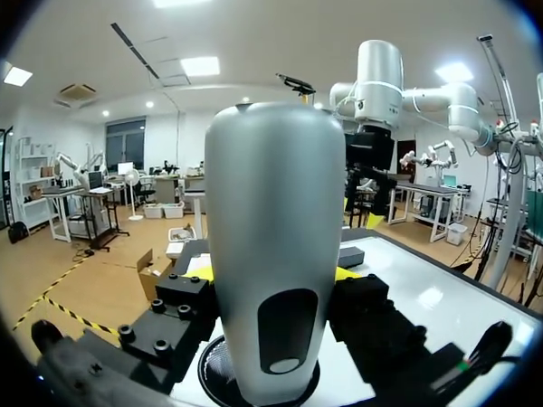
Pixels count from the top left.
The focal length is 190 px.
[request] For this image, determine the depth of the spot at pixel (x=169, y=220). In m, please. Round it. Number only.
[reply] 3.2
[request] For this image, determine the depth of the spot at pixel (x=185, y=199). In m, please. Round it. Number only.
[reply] 3.6
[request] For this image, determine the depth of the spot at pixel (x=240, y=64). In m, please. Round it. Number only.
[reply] 2.4
